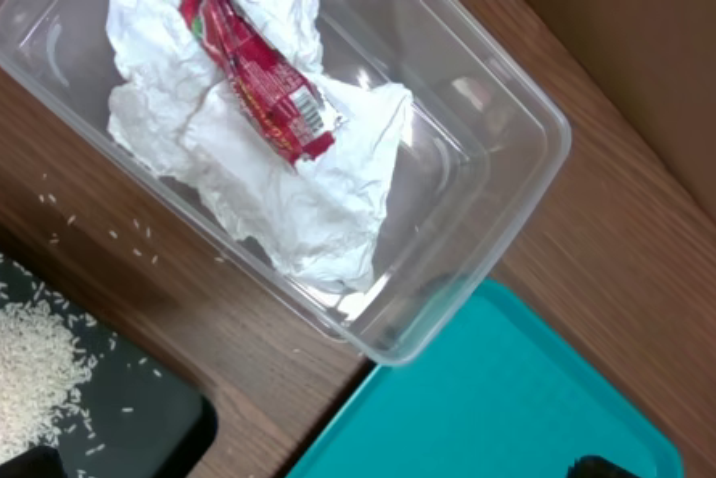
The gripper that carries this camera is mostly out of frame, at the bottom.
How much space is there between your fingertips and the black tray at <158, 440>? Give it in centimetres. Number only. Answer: 31.0
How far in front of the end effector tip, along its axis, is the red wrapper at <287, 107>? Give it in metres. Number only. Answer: 0.289
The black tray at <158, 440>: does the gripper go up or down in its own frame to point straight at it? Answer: down
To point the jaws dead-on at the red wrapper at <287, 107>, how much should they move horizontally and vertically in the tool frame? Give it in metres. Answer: 0.021 to the left, 0.030 up
